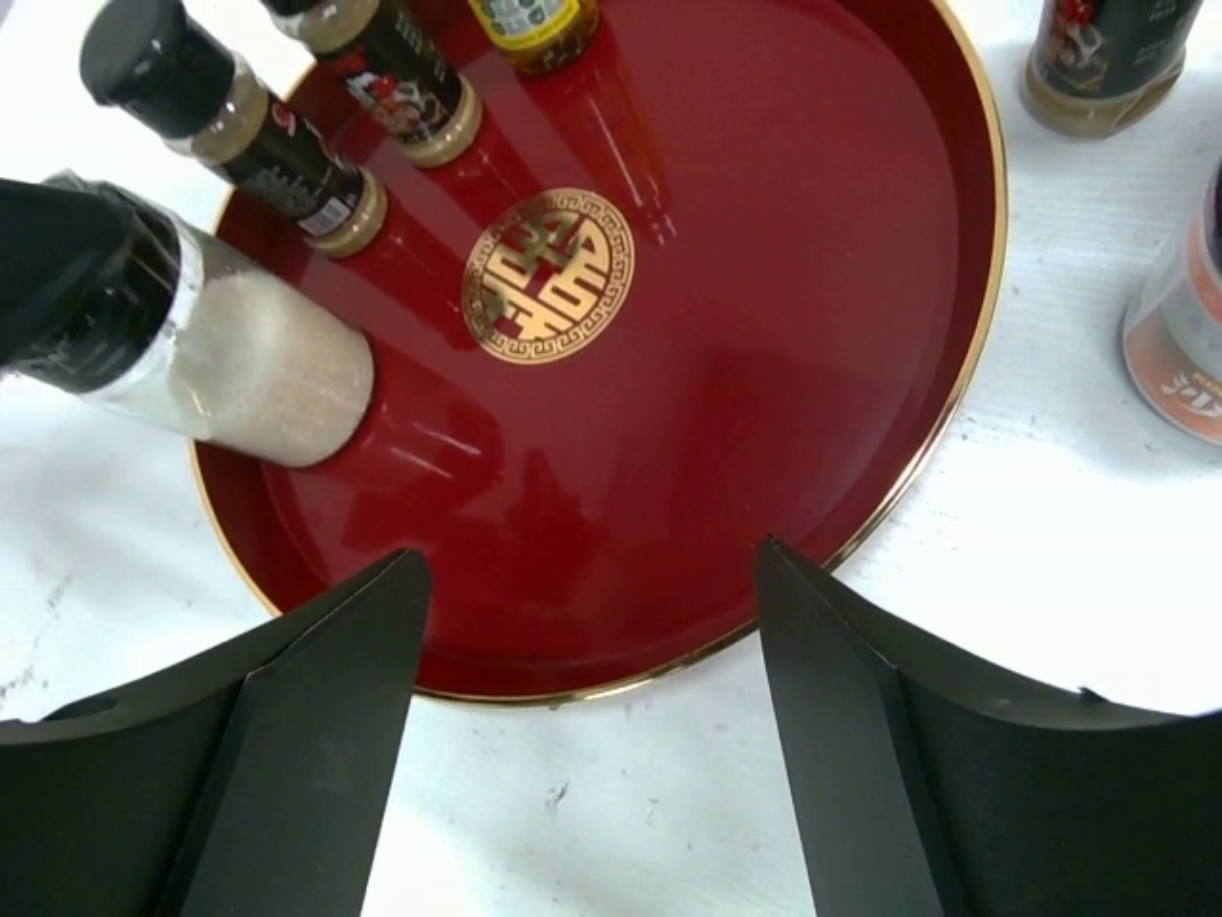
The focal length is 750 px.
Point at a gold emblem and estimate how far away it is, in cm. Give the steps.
Pixel: (548, 268)
Opposite edges: (481, 344), (616, 209)
Size in the image = √((616 - 481)² + (344 - 209)²) = 191 px
Actual size ≈ 7.0 cm
Distance = focal length · actual size / size in the image = 750 · 7.0 / 191 = 27.5 cm
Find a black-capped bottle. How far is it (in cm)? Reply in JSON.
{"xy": [149, 62], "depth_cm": 22.0}
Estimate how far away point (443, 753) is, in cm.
25.0
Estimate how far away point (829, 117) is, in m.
0.250
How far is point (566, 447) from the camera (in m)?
0.255
